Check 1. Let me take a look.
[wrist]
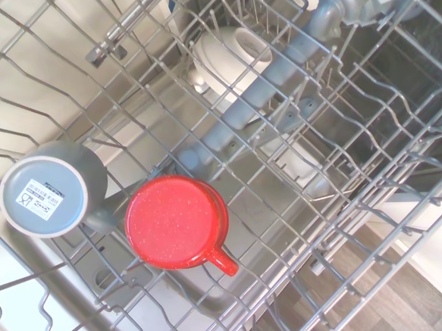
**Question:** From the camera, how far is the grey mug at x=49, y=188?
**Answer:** 414 millimetres

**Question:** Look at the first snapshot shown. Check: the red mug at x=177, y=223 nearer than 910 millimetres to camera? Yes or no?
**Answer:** yes

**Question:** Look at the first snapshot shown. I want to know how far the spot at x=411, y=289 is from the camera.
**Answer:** 1084 millimetres

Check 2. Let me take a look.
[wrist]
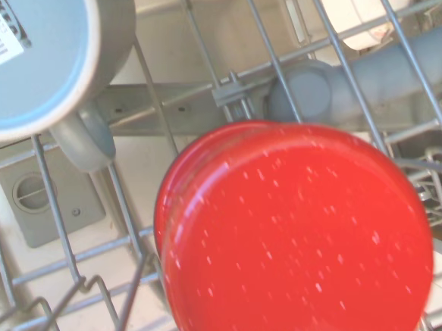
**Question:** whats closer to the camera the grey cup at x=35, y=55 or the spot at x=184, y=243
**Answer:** the spot at x=184, y=243

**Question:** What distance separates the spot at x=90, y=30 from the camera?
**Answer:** 144 millimetres

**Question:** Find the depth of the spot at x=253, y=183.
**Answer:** 122 millimetres

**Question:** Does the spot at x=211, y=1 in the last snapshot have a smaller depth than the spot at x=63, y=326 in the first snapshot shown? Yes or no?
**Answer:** yes

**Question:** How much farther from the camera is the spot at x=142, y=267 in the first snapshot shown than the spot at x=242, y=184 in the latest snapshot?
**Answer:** 599 millimetres

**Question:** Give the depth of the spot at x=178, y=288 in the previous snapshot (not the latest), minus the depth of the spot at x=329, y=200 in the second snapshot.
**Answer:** 598 millimetres

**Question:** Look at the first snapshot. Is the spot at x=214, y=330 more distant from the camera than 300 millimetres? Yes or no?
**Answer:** yes

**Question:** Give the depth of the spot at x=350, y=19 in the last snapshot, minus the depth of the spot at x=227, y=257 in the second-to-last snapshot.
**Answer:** 69 millimetres

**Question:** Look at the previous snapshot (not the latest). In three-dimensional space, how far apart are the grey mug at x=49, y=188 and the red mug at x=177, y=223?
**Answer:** 127 millimetres

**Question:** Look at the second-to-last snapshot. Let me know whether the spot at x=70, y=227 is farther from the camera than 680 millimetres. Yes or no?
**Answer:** no

